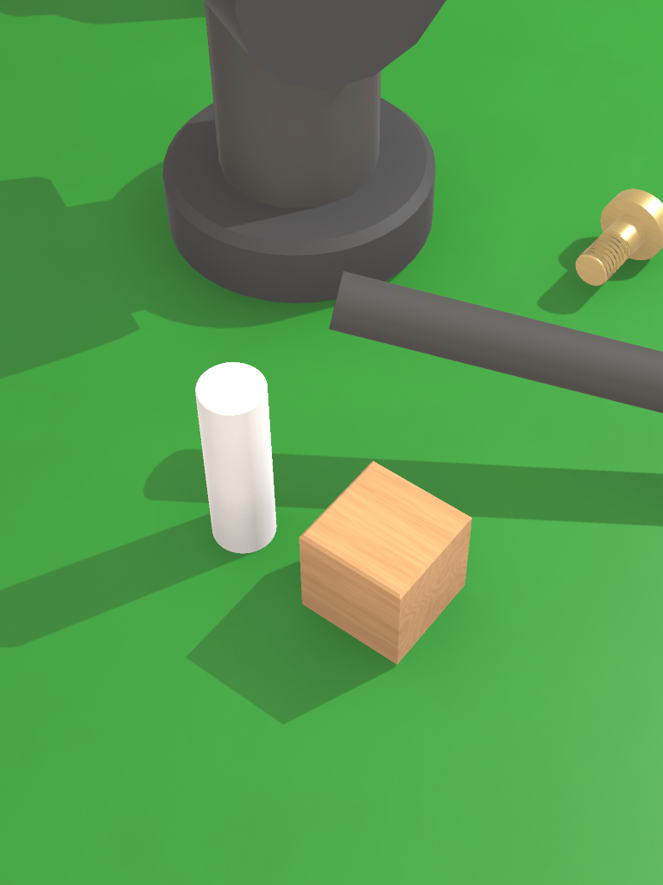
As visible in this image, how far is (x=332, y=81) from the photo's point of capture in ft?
1.753

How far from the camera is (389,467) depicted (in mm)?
550

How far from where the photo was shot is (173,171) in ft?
2.016

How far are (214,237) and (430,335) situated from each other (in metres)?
0.127

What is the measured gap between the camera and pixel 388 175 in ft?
2.006

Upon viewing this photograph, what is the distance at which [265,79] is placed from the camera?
1.808ft

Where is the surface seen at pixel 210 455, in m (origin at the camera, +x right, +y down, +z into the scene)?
(-0.042, 0.005, 0.487)

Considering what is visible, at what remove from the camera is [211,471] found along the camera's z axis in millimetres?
494

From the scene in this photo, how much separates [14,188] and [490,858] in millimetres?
385

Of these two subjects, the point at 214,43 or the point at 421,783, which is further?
the point at 214,43

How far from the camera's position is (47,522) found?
53.5cm

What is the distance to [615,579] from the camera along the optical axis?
0.515 m

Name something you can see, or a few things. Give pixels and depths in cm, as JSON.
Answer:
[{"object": "bolt", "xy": [623, 236], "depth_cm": 60.3}, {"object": "cylinder", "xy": [237, 455], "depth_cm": 48.1}]

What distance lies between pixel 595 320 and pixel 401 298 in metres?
0.127

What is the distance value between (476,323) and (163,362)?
0.146 meters

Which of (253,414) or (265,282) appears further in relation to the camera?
(265,282)

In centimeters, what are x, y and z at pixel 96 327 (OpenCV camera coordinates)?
(-10.0, -4.9, 60.2)

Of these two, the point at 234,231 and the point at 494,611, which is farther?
the point at 234,231
